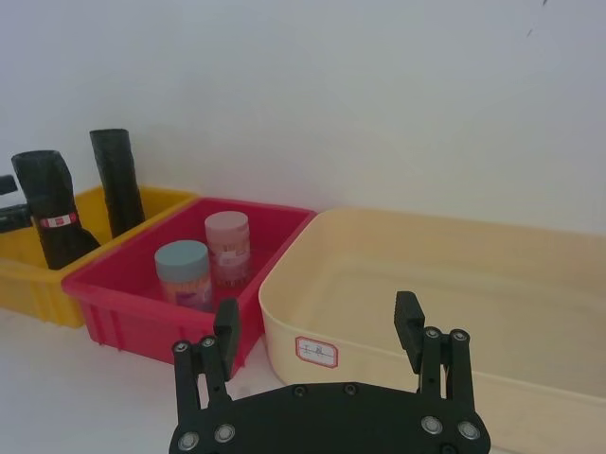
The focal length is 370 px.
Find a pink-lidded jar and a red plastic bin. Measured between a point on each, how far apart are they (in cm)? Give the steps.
Pink-lidded jar: at (228, 234), depth ≈ 41.1 cm
Red plastic bin: at (99, 290), depth ≈ 32.2 cm
Difference across the image ≈ 10.6 cm
Depth difference = 41.1 - 32.2 = 8.9 cm
Straight-line distance = √(difference across the image² + depth difference²) = √(10.6² + 8.9²) = 13.8 cm
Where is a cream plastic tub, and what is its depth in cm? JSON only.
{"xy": [523, 288], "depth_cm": 43.2}
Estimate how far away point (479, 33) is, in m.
0.367
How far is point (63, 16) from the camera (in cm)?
50.4
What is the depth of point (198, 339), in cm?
29.3
